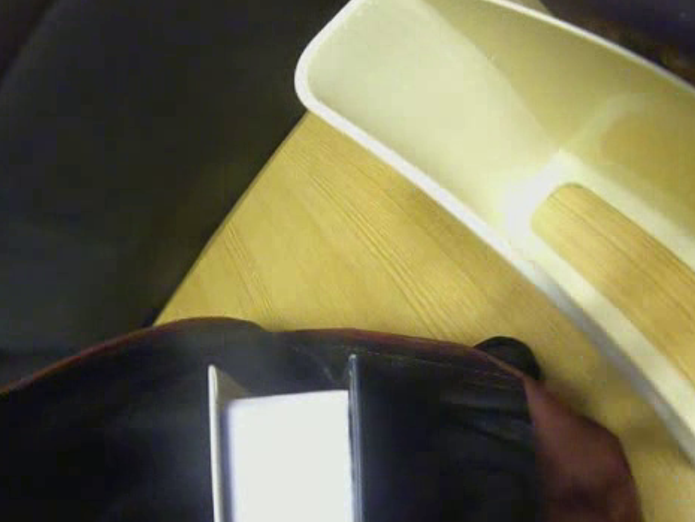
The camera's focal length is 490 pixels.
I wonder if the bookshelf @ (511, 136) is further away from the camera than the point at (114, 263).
No

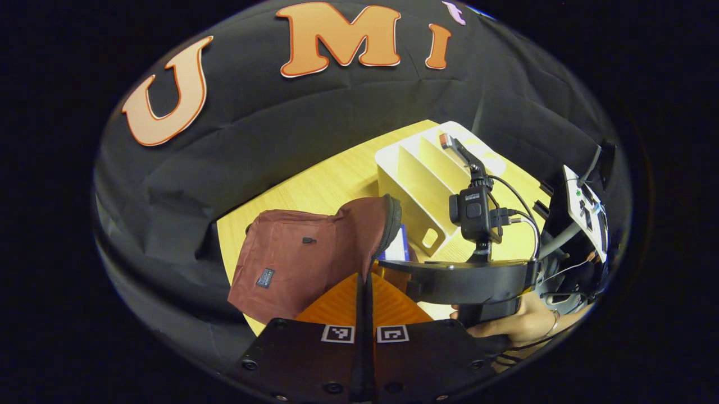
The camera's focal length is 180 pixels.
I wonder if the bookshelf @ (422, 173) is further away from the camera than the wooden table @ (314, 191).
No

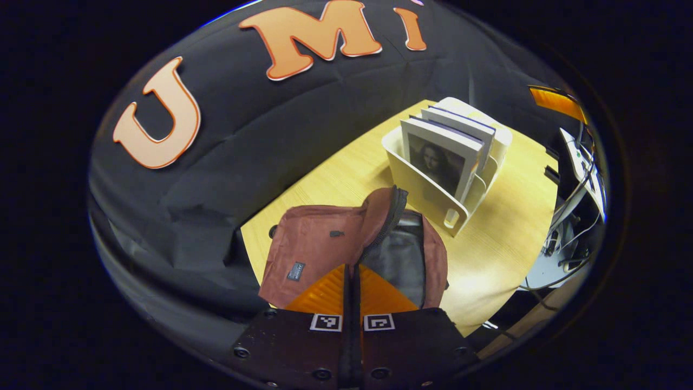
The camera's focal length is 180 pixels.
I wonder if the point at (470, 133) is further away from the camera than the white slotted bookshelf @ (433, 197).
No

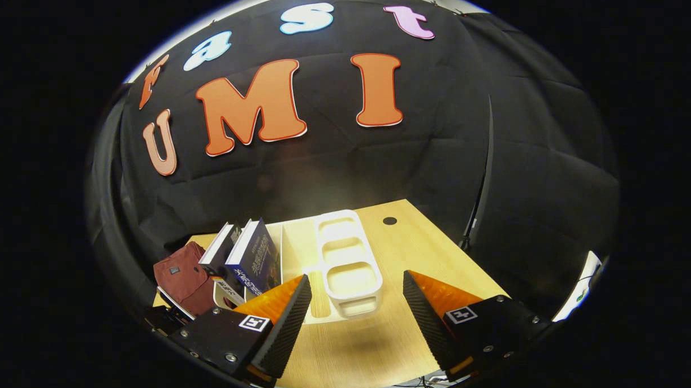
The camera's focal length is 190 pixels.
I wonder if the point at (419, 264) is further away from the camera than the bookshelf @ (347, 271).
Yes

